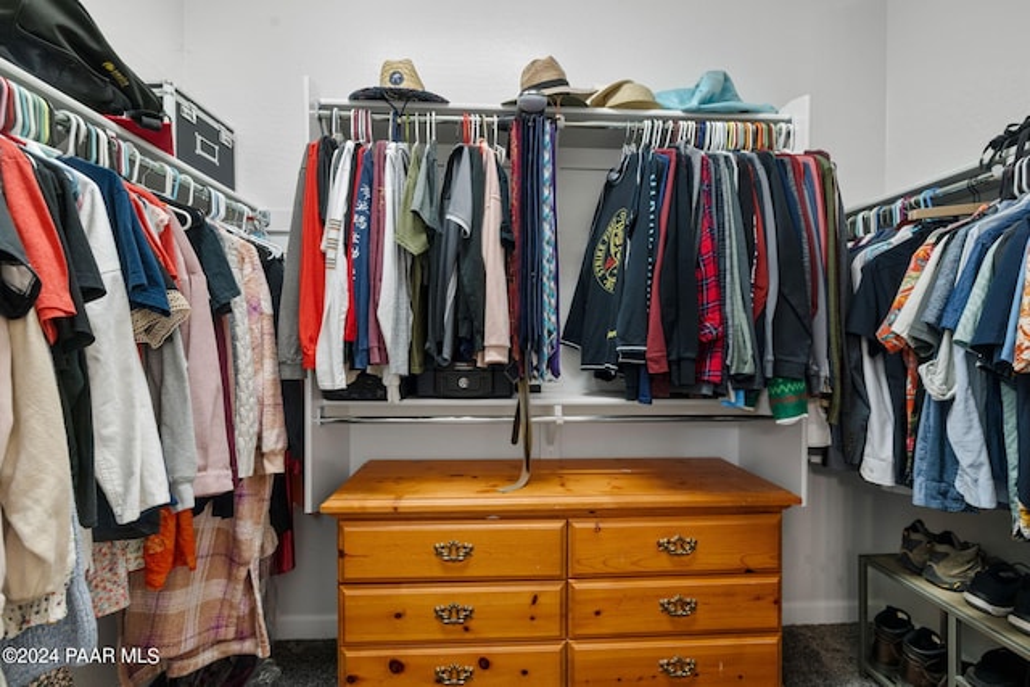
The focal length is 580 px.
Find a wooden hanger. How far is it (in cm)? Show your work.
Position in the image: (945, 211)
Endpoints: (908, 214), (982, 206)
Apparent span = sqrt((982 - 908)^2 + (214 - 206)^2) = 74 px
True span ≈ 20.9 cm
Depth = focal length * true span / apparent span = 580 * 20.9 / 74 = 163.8 cm
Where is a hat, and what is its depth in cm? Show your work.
Position in the image: (710, 97)
Endpoints: (655, 94), (774, 108)
Apparent span = sqrt((774 - 655)^2 + (108 - 94)^2) = 120 px
True span ≈ 40.5 cm
Depth = focal length * true span / apparent span = 580 * 40.5 / 120 = 195.8 cm
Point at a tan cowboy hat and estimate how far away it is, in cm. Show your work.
Position in the image: (398, 84)
Endpoints: (351, 94), (446, 98)
Apparent span = sqrt((446 - 351)^2 + (98 - 94)^2) = 95 px
True span ≈ 30.6 cm
Depth = focal length * true span / apparent span = 580 * 30.6 / 95 = 186.8 cm
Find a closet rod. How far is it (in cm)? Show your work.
Position in the image: (564, 115)
Endpoints: (316, 108), (792, 118)
Apparent span = sqrt((792 - 316)^2 + (118 - 108)^2) = 476 px
True span ≈ 158.2 cm
Depth = focal length * true span / apparent span = 580 * 158.2 / 476 = 192.8 cm
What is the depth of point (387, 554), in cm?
170.1
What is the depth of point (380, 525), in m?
1.710
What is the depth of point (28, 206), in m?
1.079
